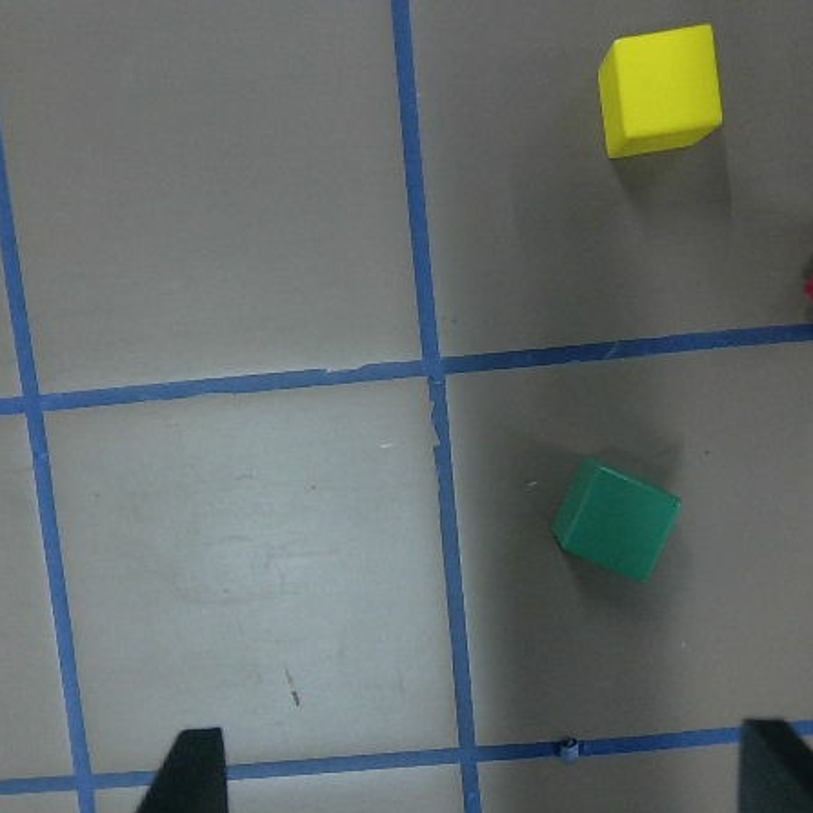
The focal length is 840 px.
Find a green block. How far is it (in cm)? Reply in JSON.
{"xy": [613, 522], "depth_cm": 44.7}
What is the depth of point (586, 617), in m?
0.51
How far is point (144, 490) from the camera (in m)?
0.50
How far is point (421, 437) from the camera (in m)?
0.50
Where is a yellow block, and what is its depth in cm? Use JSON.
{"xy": [657, 77], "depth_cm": 42.2}
